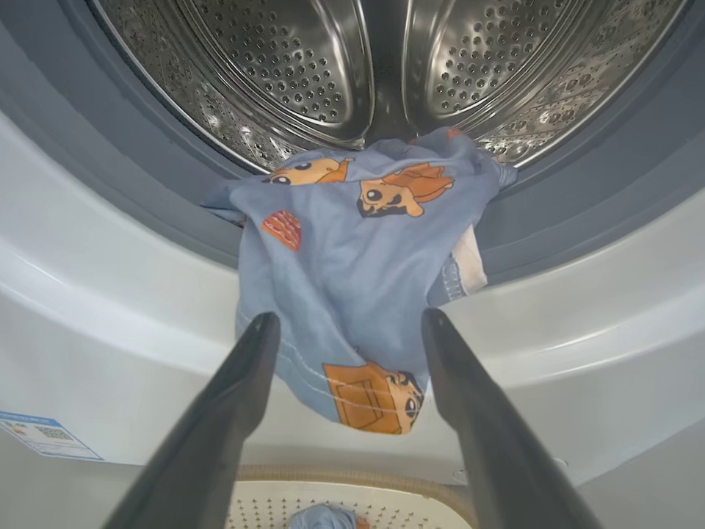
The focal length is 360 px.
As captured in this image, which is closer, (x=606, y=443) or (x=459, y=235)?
(x=459, y=235)

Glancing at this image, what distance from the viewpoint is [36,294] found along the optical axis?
182 mm

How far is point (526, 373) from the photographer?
0.736ft

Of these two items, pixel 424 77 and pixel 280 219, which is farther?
pixel 424 77

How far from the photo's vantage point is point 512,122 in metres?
0.430

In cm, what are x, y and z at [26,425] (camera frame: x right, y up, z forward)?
(-26.7, -13.3, 29.0)

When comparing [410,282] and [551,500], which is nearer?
[551,500]

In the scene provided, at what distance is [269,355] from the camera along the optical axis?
0.090 meters

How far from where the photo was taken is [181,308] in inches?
8.16

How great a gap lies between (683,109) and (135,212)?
240 mm

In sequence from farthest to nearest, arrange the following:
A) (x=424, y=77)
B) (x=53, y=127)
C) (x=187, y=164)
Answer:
(x=424, y=77) > (x=187, y=164) > (x=53, y=127)

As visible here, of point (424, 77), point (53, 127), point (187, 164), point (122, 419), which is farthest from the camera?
point (424, 77)

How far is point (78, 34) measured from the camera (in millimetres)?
151

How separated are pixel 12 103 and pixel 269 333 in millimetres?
134

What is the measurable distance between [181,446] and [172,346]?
173 millimetres

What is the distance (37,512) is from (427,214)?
1.553 feet

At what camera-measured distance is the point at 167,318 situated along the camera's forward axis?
0.697 feet

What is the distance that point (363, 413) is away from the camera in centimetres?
14.2

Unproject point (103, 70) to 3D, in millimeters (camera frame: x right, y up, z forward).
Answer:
(-114, 89, 160)

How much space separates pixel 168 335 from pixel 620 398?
29.9cm

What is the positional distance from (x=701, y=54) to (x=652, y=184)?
0.056 metres

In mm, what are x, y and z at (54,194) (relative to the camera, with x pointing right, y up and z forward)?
(-130, 31, 154)

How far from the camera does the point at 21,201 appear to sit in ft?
0.513
